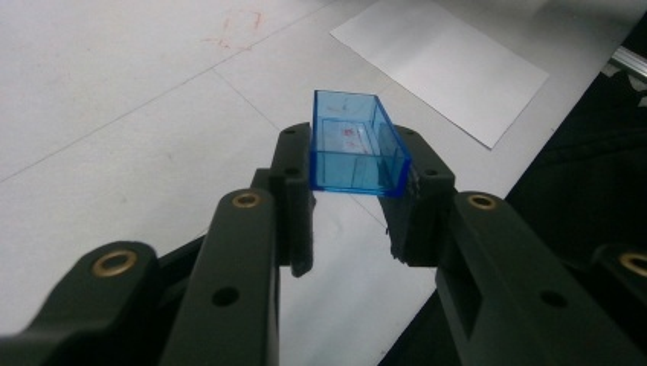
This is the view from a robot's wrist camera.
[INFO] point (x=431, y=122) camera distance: 22.9 cm
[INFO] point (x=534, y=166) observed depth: 22.8 cm
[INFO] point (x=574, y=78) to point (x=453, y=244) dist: 27.8 cm
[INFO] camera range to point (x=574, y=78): 27.1 cm
